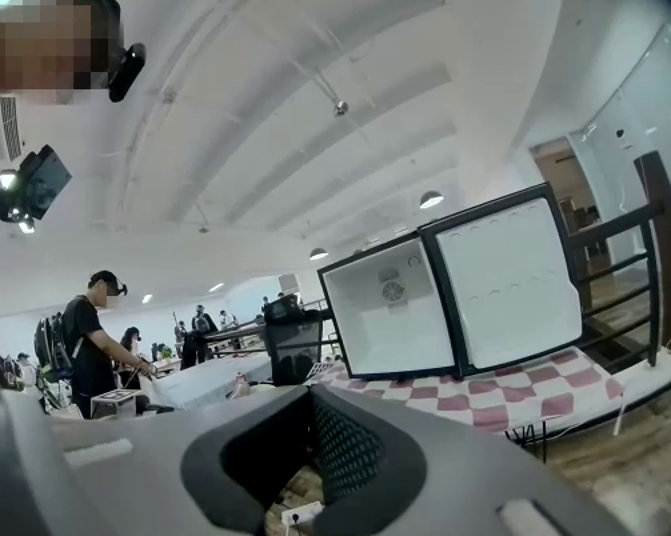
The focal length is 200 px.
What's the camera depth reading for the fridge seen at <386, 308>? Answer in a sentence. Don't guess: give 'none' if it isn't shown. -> It's about 0.93 metres away.
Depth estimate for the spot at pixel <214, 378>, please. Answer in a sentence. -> I'd estimate 1.21 metres.
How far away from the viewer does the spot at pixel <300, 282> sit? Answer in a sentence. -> It's roughly 5.48 metres from the lens.
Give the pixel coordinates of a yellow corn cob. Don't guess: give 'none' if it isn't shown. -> none
